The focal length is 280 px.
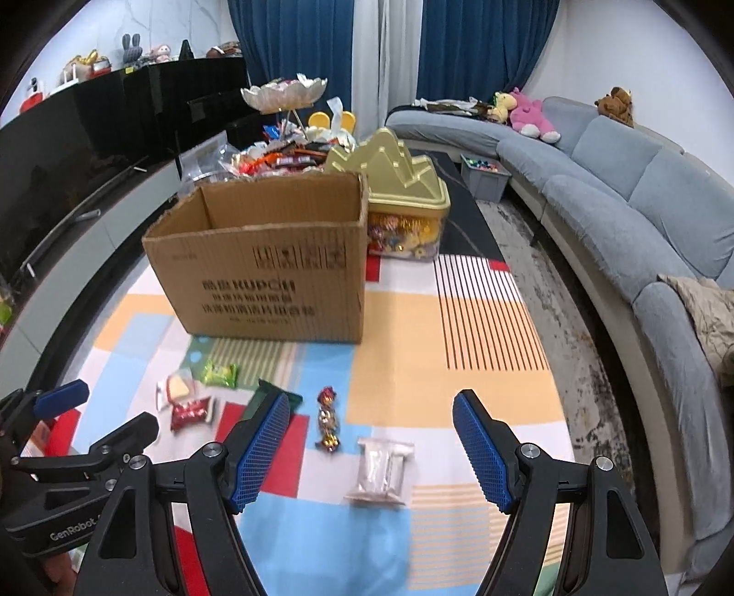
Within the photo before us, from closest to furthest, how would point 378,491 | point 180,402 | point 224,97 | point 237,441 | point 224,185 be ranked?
point 237,441, point 378,491, point 180,402, point 224,185, point 224,97

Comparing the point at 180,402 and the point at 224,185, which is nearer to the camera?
the point at 180,402

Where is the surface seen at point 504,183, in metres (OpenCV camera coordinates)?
(0.799, -0.796, 1.427)

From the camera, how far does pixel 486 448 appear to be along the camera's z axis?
0.262 feet

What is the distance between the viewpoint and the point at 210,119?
1294 mm

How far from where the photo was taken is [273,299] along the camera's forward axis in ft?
0.886

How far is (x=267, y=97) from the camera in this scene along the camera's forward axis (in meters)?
0.425

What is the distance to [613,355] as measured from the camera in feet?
2.508

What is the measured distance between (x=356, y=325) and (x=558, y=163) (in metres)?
1.461

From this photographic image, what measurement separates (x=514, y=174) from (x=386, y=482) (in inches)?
66.06

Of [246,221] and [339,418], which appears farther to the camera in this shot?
[246,221]

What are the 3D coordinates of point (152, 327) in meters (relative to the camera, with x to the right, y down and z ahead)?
(-0.331, 0.017, 0.334)

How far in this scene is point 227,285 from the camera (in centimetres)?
25.7

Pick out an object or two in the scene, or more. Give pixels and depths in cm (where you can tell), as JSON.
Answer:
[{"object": "long grey sofa", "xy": [642, 193]}, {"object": "peaked lid", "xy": [399, 183], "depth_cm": 35.9}, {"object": "black TV cabinet", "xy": [114, 119]}]

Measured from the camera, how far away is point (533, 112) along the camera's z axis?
1514 millimetres

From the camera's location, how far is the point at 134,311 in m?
0.355

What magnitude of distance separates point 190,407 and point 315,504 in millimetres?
160

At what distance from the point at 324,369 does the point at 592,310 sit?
1172 mm
